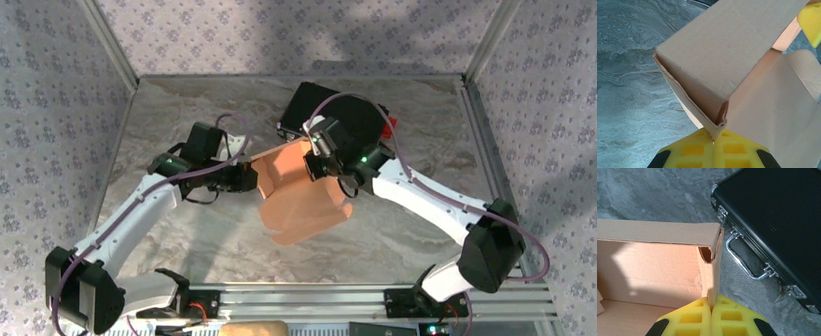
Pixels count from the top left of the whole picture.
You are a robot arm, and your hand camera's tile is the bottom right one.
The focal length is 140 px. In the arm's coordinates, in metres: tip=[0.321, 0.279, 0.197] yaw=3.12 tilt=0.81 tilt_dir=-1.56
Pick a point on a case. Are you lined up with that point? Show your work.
Case: at (779, 213)
Where the gripper would land if lowered vertically: (713, 304)
Error right in the image ≈ 0.122 m
Error up in the image ≈ 0.150 m
Image right, in the arm's axes = (cos(yaw), sin(yaw)) = (cos(3.12), sin(3.12)) = (-1.000, 0.022)
Image up, in the arm's axes = (-sin(yaw), cos(yaw)) = (-0.022, -1.000)
Move = error right × image right + error up × image up = 0.122 × (-1.000, 0.022) + 0.150 × (-0.022, -1.000) = (-0.125, -0.147) m
Goal = tip + move = (0.321, 0.279) + (-0.125, -0.147) = (0.196, 0.132) m
Distance to move = √((-0.125)² + (-0.147)²) = 0.193 m
Lined up (within 0.02 m)? 0.193 ≥ 0.02, so no
